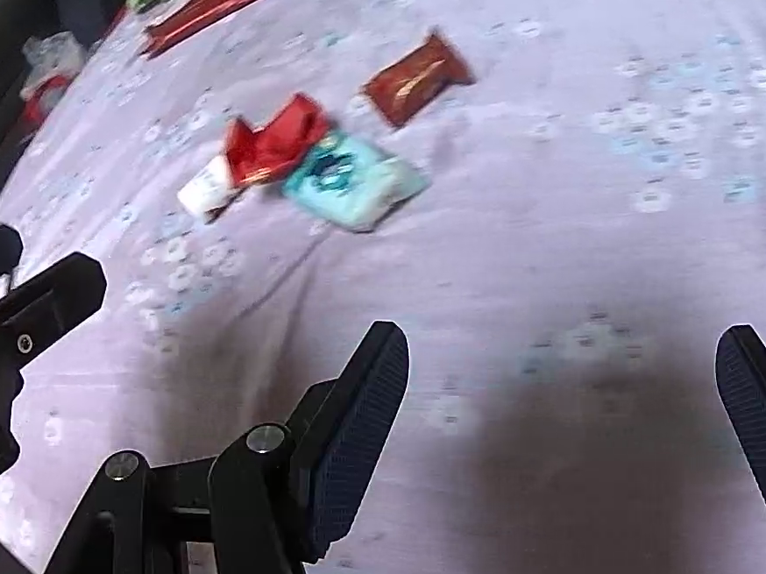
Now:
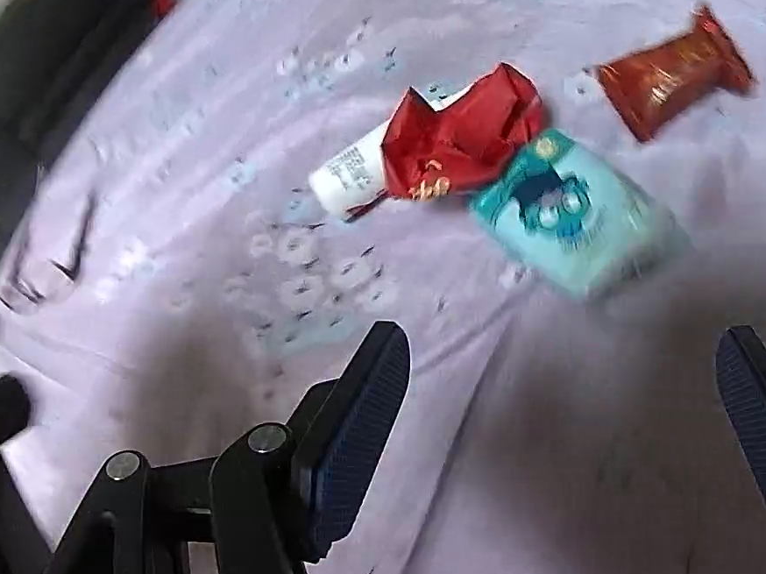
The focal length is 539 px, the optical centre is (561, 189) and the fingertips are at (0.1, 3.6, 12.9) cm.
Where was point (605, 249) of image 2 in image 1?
[366, 190]
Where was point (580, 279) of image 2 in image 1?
[349, 211]
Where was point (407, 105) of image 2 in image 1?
[236, 127]
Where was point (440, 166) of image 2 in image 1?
[260, 163]
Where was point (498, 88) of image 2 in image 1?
[296, 109]
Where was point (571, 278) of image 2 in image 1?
[344, 211]
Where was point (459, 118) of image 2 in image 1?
[272, 133]
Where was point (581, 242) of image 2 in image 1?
[350, 189]
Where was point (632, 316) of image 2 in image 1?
[392, 233]
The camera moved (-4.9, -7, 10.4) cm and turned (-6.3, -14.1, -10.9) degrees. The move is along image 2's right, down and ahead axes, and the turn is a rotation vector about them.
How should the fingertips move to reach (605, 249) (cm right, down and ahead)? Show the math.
Match in image 1: (366, 190)
Lens distortion: small
Without the rotation = (366, 190) rotated by (6.3, 14.1, 10.9) degrees = (513, 109)
Shift in y = 109 − 249 = -140 px
Pixels from centre = 109 − 189 = -80 px
Depth = (focal length × move down − pixels from centre × move ahead) / shift = (539 × (-7) − (-80) × 10.4) / (-140) = (-3773 − (-832)) / (-140) = -2941 / (-140) = 21.0 cm
Right of the camera = (x − centre x) × depth / focal length = (605 − 561) × 21.0 / 539 = 1.7 cm
Down from the camera = (y − centre y) × depth / focal length = (249 − 189) × 21.0 / 539 = 2.3 cm
Offset = (right, down, depth) − fingertips = (1.7, 2.3, 21.0) − (0.1, 3.6, 12.9) = (1.6, -1.3, 8.1) cm
Between the fingers? no
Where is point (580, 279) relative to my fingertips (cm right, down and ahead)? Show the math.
Match in image 1: (349, 211)
Lens distortion: small
Without the rotation = (349, 211) rotated by (6.3, 14.1, 10.9) degrees = (495, 126)
Shift in y = 126 − 279 = -153 px
Pixels from centre = 126 − 189 = -63 px
Depth = (focal length × move down − pixels from centre × move ahead) / shift = (539 × (-7) − (-63) × 10.4) / (-153) = (-3773 − (-655.2)) / (-153) = -3117.8 / (-153) = 20.4 cm
Right of the camera = (x − centre x) × depth / focal length = (580 − 561) × 20.4 / 539 = 0.7 cm
Down from the camera = (y − centre y) × depth / focal length = (279 − 189) × 20.4 / 539 = 3.4 cm
Offset = (right, down, depth) − fingertips = (0.7, 3.4, 20.4) − (0.1, 3.6, 12.9) = (0.6, -0.2, 7.5) cm
Between the fingers? no
